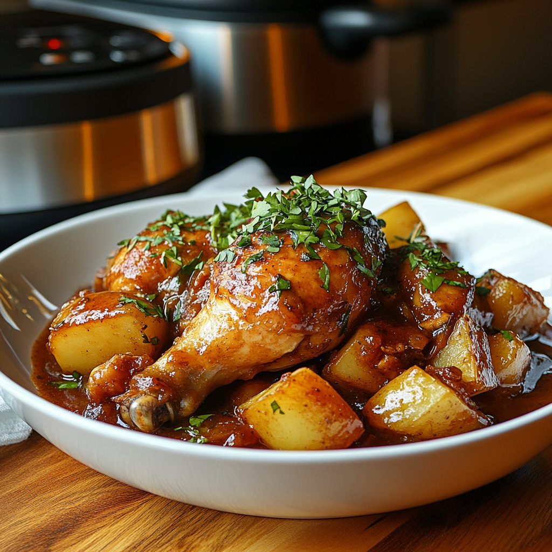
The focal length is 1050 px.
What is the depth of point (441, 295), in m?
0.45
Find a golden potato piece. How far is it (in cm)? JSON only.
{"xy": [302, 414], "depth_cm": 38.7}
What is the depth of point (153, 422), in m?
0.40
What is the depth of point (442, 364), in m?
0.43
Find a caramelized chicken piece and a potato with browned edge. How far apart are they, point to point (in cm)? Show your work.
Caramelized chicken piece: at (261, 317), depth ≈ 41.0 cm
Potato with browned edge: at (421, 408), depth ≈ 39.9 cm
Offset across the image ≈ 7.0 cm
Depth offset = 41.0 − 39.9 = 1.1 cm
Straight-line distance = √(offset across the image² + depth offset²) = √(7.0² + 1.1²) = 7.1 cm
